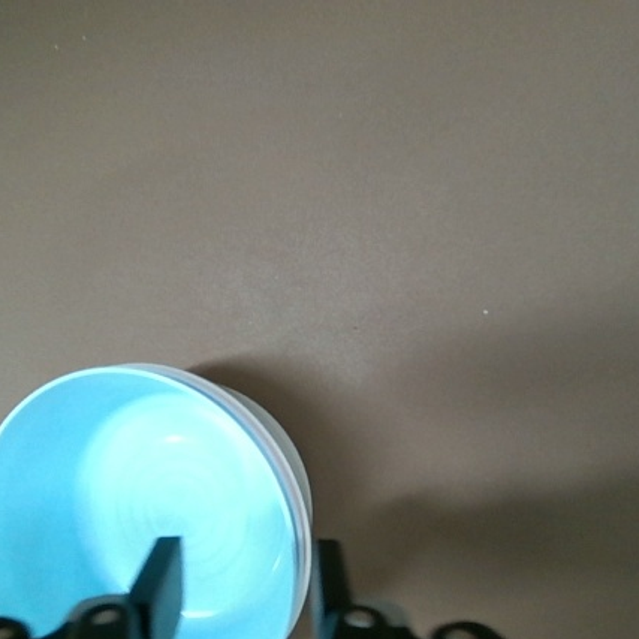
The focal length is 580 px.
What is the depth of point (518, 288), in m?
0.21
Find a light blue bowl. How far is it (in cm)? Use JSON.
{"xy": [120, 457], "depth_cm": 23.2}
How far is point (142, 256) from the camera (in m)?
0.25
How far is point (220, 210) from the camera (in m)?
0.24
